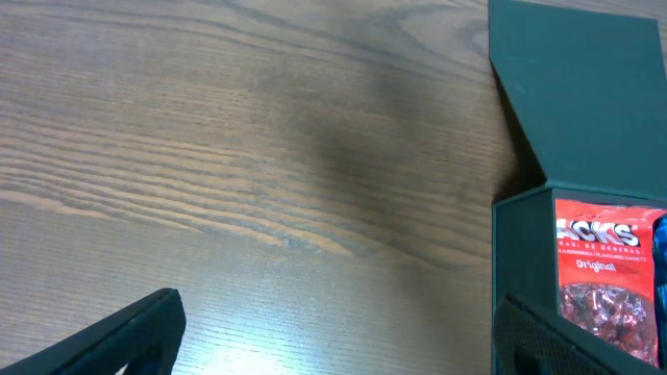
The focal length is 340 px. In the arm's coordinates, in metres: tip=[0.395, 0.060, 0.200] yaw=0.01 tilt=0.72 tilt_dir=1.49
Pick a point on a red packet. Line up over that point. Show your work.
Red packet: at (602, 232)
Going straight down, the gripper lands at: (315, 287)
Error right in the picture ≈ 0.248 m
Error up in the picture ≈ 0.049 m
Picture right, in the arm's axes = (cos(yaw), sin(yaw)) = (cos(0.01), sin(0.01)) = (1.000, 0.010)
Picture up, in the arm's axes = (-sin(yaw), cos(yaw)) = (-0.010, 1.000)
Move = error right × picture right + error up × picture up = 0.248 × (1.000, 0.010) + 0.049 × (-0.010, 1.000) = (0.248, 0.051) m
Goal = tip + move = (0.395, 0.060) + (0.248, 0.051) = (0.643, 0.111) m
Distance to move = √(0.248² + 0.051²) = 0.253 m
Lined up before moving (within 0.02 m)? 0.253 ≥ 0.02, so no
